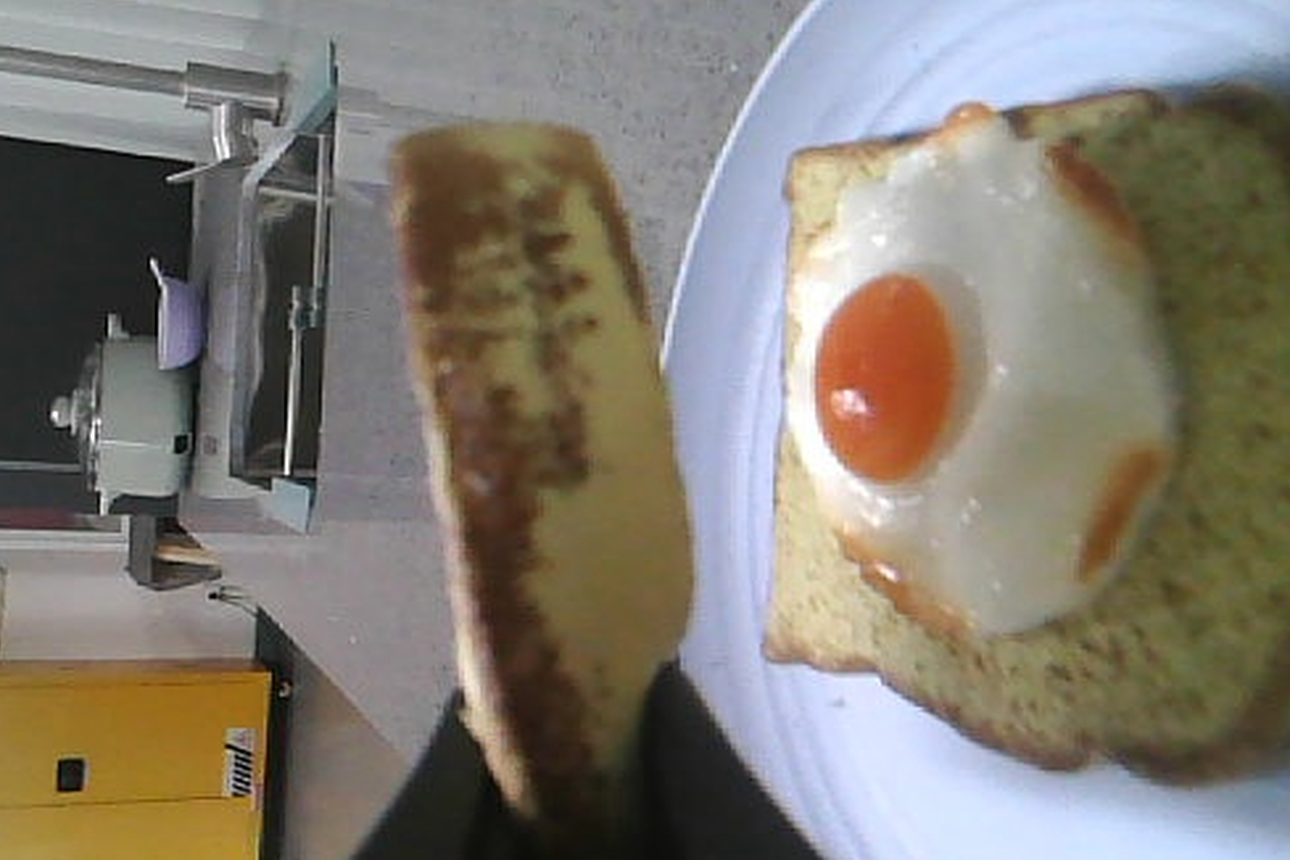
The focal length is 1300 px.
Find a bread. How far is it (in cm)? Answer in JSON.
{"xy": [563, 513], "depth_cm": 9.6}
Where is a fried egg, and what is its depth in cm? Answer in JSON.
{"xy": [977, 420], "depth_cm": 20.9}
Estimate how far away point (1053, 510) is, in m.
0.193
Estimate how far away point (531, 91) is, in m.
0.557
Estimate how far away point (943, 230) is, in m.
0.223
